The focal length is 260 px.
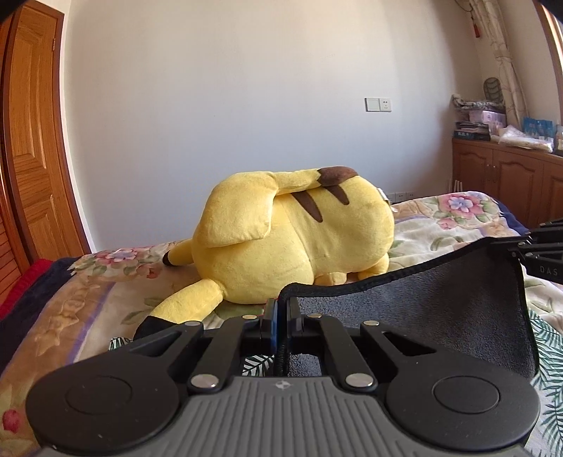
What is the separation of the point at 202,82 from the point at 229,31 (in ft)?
1.101

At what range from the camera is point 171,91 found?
1.135 meters

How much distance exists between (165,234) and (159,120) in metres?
0.666

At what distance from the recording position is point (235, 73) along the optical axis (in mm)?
1150

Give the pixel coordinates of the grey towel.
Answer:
[440, 316]

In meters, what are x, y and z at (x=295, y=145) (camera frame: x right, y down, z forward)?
(0.061, -0.529, 1.345)

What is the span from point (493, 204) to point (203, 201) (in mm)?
1384

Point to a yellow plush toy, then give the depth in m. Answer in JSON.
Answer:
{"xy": [299, 232], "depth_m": 0.442}

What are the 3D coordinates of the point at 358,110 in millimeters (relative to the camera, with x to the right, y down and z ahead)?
(414, -750, 1298)

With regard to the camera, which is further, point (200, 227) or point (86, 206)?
point (86, 206)

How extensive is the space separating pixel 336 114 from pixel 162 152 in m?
0.974

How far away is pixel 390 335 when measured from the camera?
0.280 feet

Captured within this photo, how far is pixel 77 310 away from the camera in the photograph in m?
0.392

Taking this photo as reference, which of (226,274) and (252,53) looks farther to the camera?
(252,53)

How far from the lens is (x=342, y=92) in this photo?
4.102ft

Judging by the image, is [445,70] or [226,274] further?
[445,70]

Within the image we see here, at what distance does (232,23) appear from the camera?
1.019m

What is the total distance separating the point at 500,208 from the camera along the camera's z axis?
0.688m

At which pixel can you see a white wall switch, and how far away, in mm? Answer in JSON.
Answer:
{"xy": [375, 104], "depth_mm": 1291}

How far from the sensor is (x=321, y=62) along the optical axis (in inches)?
46.13
